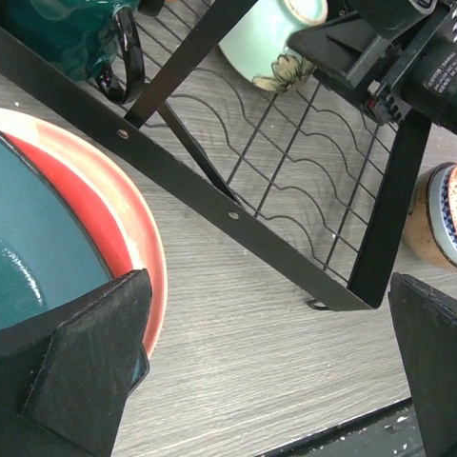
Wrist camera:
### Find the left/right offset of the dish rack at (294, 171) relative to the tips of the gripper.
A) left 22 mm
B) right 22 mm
B

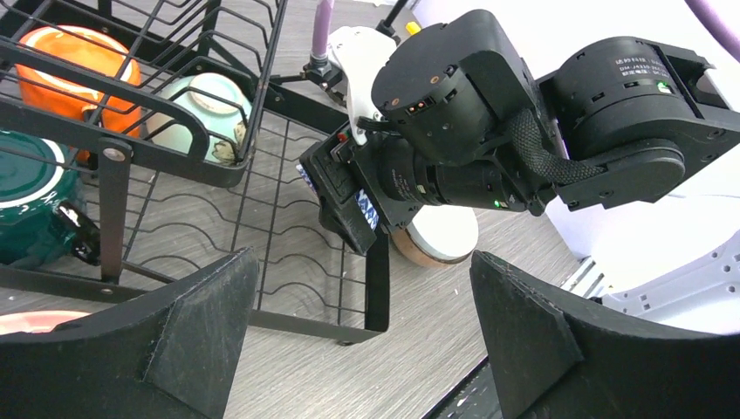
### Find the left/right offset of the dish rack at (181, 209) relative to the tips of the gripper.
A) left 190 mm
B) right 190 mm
A

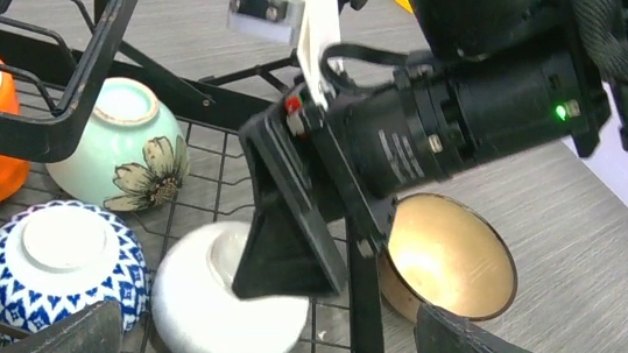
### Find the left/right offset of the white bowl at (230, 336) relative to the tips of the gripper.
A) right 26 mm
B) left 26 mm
B

